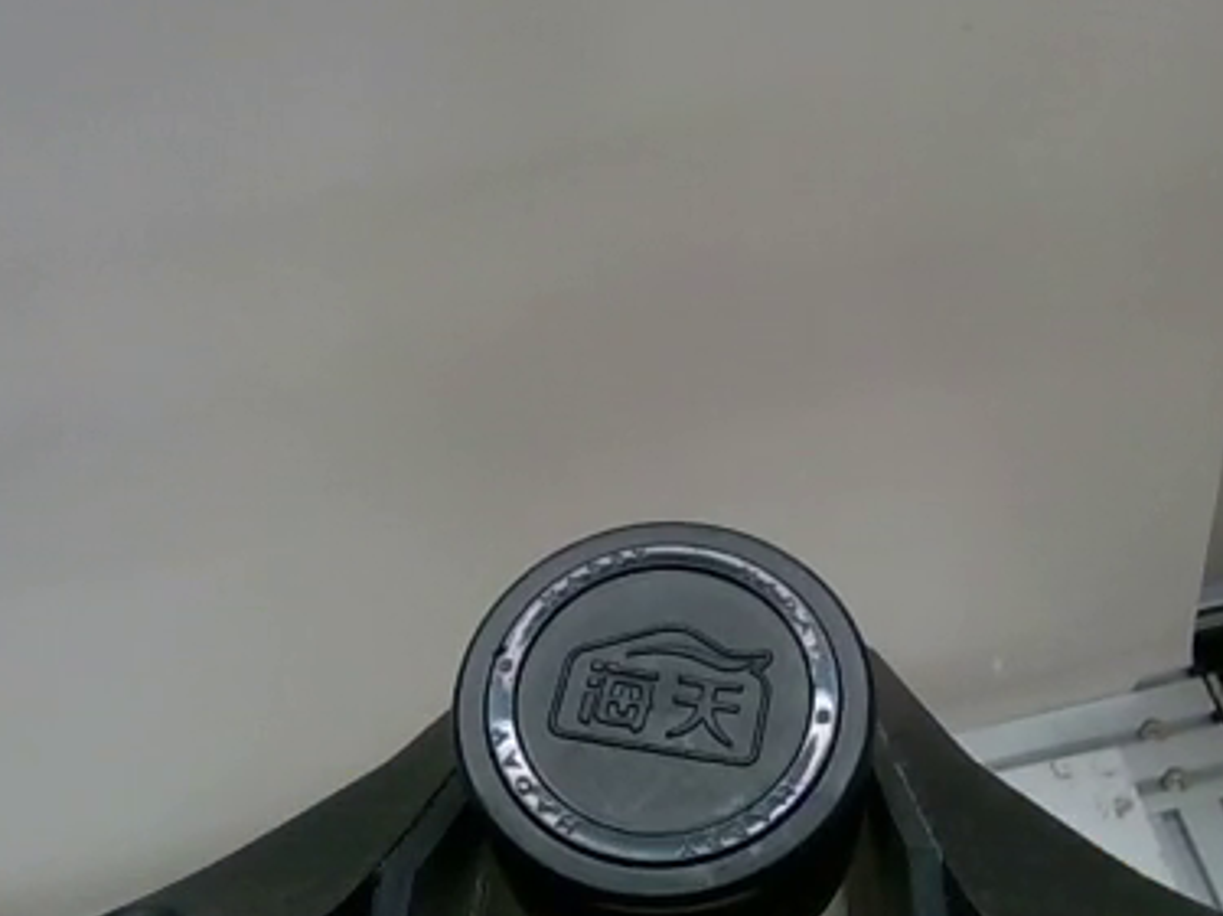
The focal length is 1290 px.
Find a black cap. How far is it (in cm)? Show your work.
Location: (660, 699)
Edges: (461, 748), (865, 748)
Size in the image = 865 - 461 = 404 px
Physical size ~ 3.3 cm
Distance from the camera = focal length * physical size / size in the image = 1290 * 3.3 / 404 = 10.5 cm
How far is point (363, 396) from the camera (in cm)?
46.2
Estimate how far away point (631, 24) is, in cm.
38.7
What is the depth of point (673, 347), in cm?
47.1
